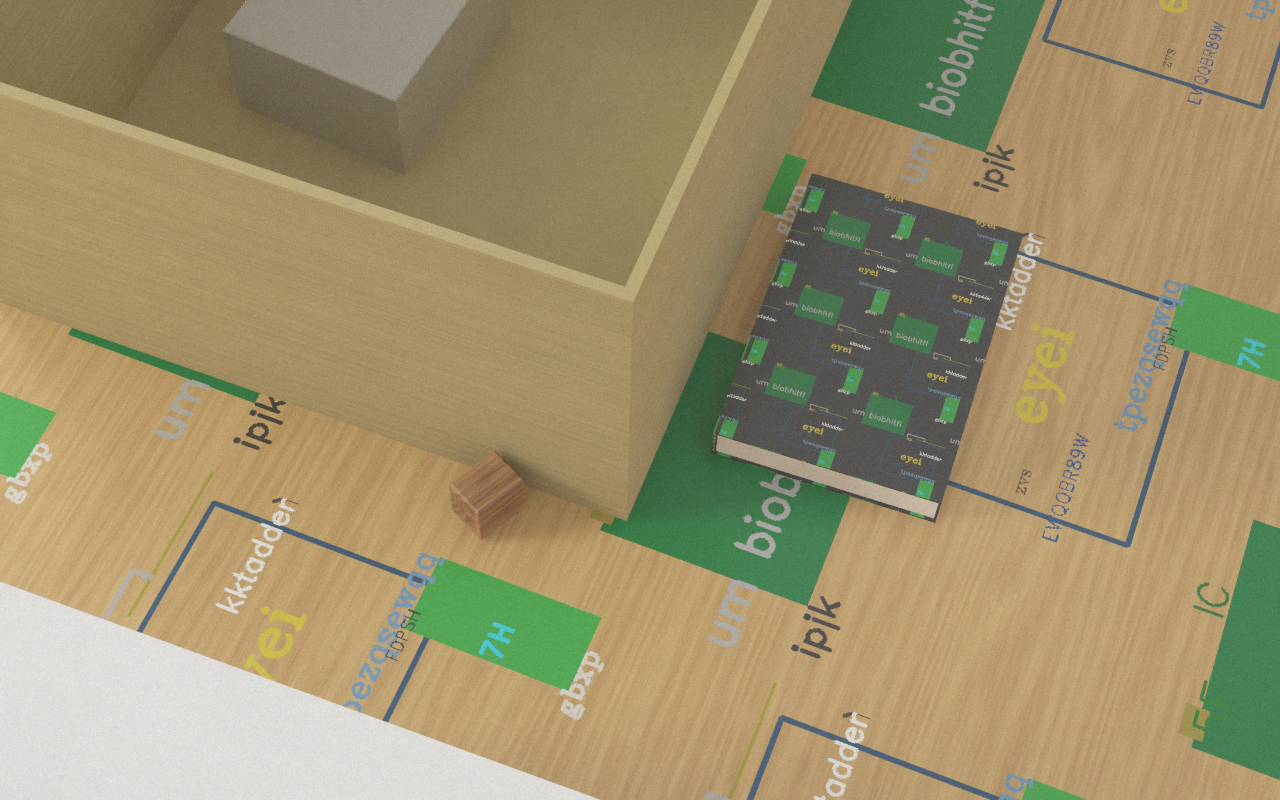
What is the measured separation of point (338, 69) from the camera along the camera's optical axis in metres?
1.179

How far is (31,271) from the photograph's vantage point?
3.706 feet

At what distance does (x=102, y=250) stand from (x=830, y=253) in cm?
41.4

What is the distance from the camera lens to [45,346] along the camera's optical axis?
1.164 m

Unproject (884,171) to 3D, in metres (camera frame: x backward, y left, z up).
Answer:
(-1.241, -0.151, 0.142)

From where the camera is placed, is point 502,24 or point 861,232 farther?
point 502,24

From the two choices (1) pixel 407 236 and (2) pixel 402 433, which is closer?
(1) pixel 407 236

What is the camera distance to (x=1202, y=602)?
1095 mm

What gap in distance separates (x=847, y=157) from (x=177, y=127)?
41.7 centimetres

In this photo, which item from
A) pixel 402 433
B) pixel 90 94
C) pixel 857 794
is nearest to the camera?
pixel 857 794

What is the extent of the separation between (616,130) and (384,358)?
0.268 metres

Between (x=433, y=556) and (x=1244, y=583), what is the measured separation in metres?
0.446

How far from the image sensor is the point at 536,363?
1005 mm

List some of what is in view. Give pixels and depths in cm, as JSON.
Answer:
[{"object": "book", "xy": [868, 347], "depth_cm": 114.8}]

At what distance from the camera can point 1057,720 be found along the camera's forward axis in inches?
41.66

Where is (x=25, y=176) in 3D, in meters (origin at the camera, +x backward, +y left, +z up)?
(-1.040, 0.319, 0.116)

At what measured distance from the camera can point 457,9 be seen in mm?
1204

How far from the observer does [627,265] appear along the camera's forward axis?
119.8cm
